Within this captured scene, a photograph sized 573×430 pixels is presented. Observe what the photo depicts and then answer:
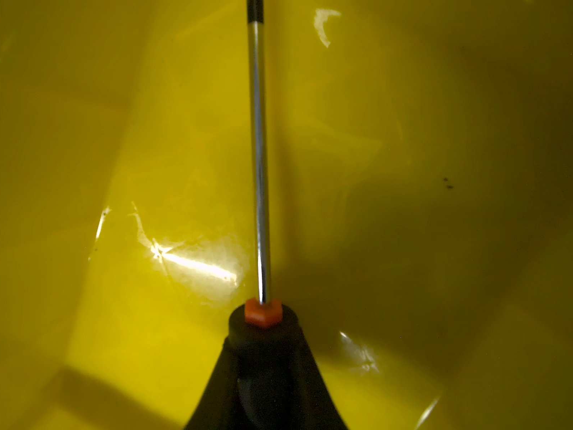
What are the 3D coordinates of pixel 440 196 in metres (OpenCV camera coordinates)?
(0.054, -0.006, 0.091)

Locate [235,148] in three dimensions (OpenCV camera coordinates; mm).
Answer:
(-20, -24, 90)

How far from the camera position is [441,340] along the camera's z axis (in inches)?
4.01

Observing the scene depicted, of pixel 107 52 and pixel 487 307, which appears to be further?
pixel 487 307

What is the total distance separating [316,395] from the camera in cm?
6.4

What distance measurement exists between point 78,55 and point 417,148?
11.1 centimetres

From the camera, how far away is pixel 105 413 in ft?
0.39

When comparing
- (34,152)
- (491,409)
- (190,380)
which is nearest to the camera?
(34,152)

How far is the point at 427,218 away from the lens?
0.09m

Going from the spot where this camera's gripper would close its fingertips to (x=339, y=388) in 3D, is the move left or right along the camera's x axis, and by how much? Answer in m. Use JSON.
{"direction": "right", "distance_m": 0.032}

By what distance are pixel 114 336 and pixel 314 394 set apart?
0.327 ft

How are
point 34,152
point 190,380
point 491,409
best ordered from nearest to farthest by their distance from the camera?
point 34,152 → point 491,409 → point 190,380

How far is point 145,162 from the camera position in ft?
0.30

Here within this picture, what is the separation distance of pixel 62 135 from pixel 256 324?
8.3 cm

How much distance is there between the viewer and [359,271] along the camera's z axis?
9.9 centimetres

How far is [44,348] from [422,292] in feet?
0.52

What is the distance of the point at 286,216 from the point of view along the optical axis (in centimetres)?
9.6

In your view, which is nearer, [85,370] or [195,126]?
[195,126]

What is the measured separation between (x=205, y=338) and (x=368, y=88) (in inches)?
4.58

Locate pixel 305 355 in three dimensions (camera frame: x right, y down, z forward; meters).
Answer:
(0.005, 0.041, 0.076)

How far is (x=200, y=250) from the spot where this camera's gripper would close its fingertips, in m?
0.04

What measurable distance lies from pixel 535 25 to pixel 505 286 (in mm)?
79

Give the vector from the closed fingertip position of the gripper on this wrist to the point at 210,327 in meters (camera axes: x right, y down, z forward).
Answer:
(-0.025, -0.001, 0.012)

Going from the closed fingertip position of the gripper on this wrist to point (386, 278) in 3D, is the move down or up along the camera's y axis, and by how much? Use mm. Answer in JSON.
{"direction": "up", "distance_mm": 25}

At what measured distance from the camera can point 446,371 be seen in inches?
4.08

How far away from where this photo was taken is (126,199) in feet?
0.31
